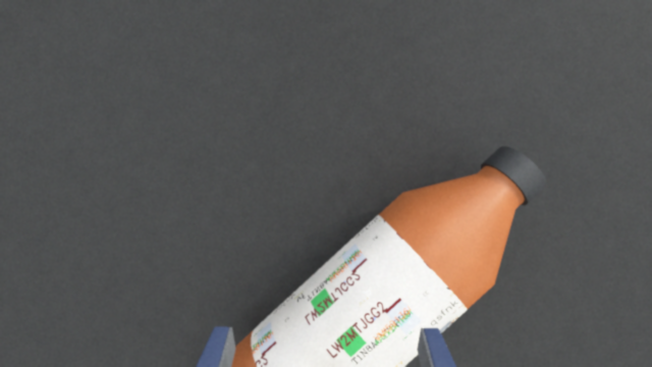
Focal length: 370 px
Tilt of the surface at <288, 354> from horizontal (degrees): 44
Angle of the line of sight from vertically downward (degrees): 11
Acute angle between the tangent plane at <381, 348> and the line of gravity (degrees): 88
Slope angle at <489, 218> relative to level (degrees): 30
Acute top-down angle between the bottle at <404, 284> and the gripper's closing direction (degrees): 43
